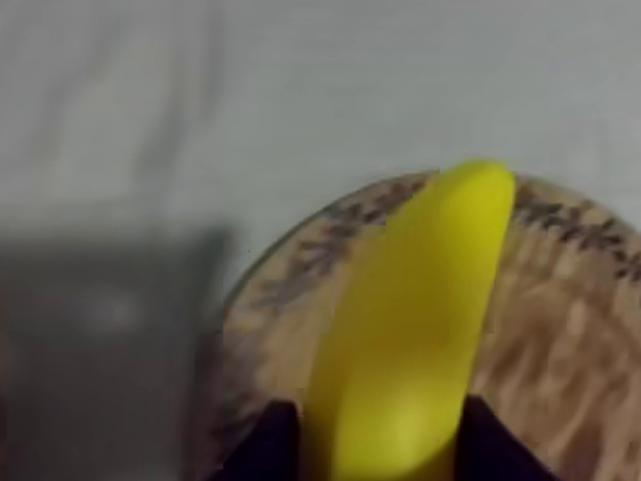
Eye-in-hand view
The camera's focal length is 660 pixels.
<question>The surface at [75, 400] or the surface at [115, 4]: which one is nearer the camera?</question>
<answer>surface at [75, 400]</answer>
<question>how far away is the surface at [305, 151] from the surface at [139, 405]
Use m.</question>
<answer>0.172</answer>
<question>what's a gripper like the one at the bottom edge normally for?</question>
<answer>Grasping and holding objects.</answer>
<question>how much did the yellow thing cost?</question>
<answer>Can't tell from a photo.</answer>
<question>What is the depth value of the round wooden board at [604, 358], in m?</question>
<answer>0.355</answer>
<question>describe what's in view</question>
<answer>A smooth, tapered yellow object is at the gripper, in front of a round brownish plate or board with a dark leafy pattern around its rim. A blurry dark grey object is at the left, and the background is a pale, whitish-grey surface. The image is fairly blurry.</answer>
